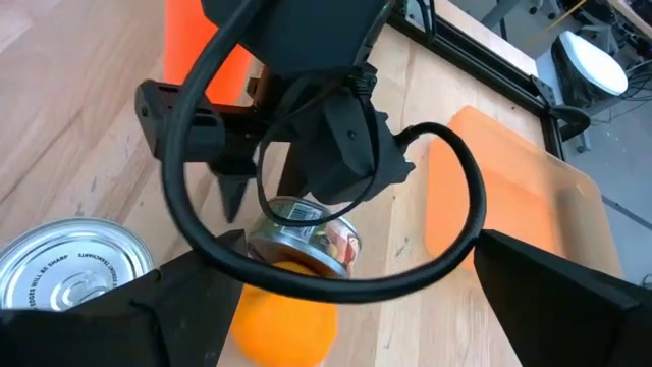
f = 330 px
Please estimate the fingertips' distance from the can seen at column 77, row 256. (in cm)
18.9
